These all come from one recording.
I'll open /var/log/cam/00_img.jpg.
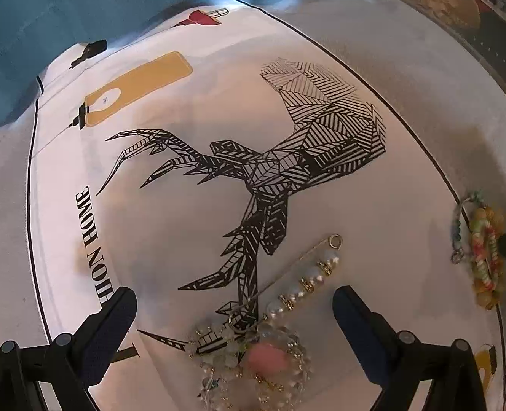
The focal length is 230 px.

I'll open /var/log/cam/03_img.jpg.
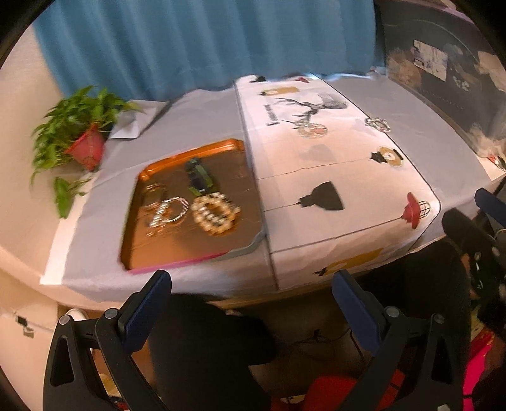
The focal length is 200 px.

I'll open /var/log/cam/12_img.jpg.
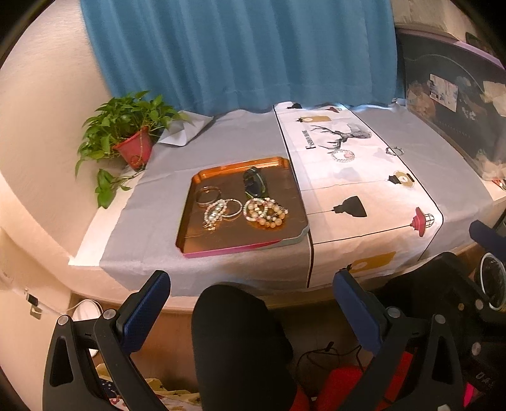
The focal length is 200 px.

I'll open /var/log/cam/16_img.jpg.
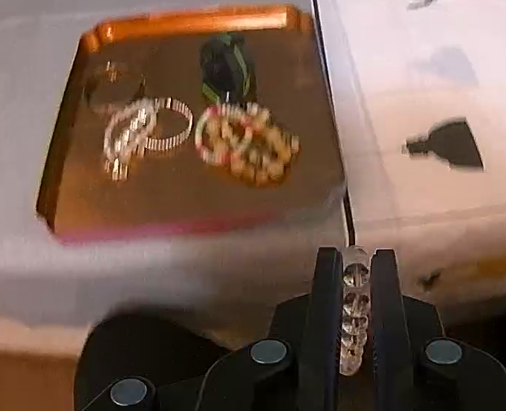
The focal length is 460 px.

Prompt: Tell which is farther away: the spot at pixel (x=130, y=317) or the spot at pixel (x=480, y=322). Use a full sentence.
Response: Of the two, the spot at pixel (x=130, y=317) and the spot at pixel (x=480, y=322), the farther is the spot at pixel (x=480, y=322).

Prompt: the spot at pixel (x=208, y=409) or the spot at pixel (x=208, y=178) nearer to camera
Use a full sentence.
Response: When the spot at pixel (x=208, y=409) and the spot at pixel (x=208, y=178) are compared by distance to the camera, the closer is the spot at pixel (x=208, y=409).

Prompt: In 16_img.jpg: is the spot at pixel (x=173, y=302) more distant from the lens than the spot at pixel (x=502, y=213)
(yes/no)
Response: yes

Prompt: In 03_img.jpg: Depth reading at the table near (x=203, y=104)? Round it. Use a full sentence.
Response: Measured from the camera, the table near (x=203, y=104) is 57 cm away.

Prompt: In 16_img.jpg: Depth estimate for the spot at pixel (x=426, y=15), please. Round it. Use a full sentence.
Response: The distance between the lens and the spot at pixel (x=426, y=15) is 45 cm.

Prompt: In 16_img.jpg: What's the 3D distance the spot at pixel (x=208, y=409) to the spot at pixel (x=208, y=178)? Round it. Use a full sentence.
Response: The direct distance between the spot at pixel (x=208, y=409) and the spot at pixel (x=208, y=178) works out to 30 cm.

